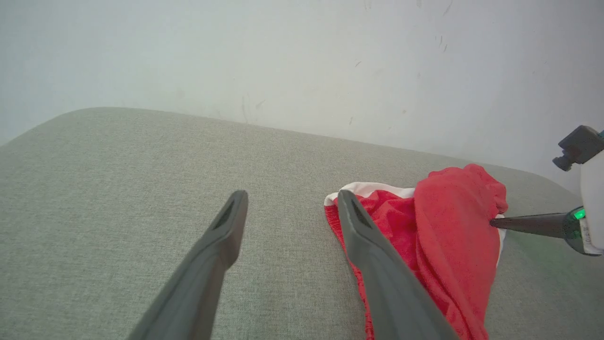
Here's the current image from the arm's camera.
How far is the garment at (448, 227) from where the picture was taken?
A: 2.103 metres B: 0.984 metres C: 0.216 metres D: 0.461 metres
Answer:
C: 0.216 metres
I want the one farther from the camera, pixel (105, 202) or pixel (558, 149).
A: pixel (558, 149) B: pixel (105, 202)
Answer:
A: pixel (558, 149)
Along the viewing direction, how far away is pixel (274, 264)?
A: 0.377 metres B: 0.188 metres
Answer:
B: 0.188 metres
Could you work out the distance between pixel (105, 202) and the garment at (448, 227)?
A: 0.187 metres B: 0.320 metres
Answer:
B: 0.320 metres
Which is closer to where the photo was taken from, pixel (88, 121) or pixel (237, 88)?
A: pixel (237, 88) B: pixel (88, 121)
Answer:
B: pixel (88, 121)
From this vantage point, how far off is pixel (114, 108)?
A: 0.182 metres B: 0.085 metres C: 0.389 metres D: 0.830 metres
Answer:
C: 0.389 metres
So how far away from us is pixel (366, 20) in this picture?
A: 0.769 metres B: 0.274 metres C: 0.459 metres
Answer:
C: 0.459 metres
